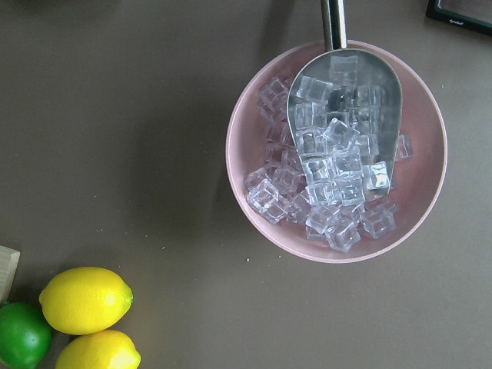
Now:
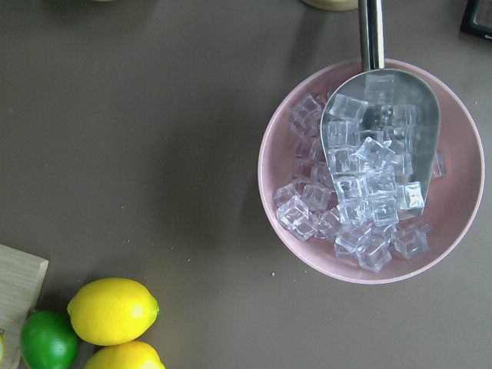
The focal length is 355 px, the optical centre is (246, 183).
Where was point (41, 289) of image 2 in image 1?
[14, 281]
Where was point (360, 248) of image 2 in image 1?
[329, 229]
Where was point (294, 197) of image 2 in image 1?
[264, 181]
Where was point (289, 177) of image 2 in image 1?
[260, 162]
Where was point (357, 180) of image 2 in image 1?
[324, 161]
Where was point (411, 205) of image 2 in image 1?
[377, 185]
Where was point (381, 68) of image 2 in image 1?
[343, 47]
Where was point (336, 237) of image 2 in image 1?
[306, 219]
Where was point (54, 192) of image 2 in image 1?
[25, 183]
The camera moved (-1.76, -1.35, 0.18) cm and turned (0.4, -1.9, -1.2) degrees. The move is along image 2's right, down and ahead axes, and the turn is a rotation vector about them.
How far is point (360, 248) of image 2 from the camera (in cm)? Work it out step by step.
In image 1: (329, 229)
Lens distortion: small
Corrected for the turn = (329, 229) rotated by (-0.4, 1.9, 1.2) degrees = (341, 234)
Shift in x = 341 - 360 = -19 px
Pixels from centre = 341 - 246 = 95 px
Depth = (focal length * move right - pixels from centre * move ahead) / shift = (355 * (-1.76) - 95 * 0.18) / (-19) = (-624.8 - 17.1) / (-19) = -641.9 / (-19) = 33.8 cm
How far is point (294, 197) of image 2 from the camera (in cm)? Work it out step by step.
In image 1: (264, 181)
Lens distortion: small
Corrected for the turn = (264, 181) rotated by (-0.4, 1.9, 1.2) degrees = (276, 184)
Shift in x = 276 - 294 = -18 px
Pixels from centre = 276 - 246 = 30 px
Depth = (focal length * move right - pixels from centre * move ahead) / shift = (355 * (-1.76) - 30 * 0.18) / (-18) = (-624.8 - 5.4) / (-18) = -630.2 / (-18) = 35.0 cm
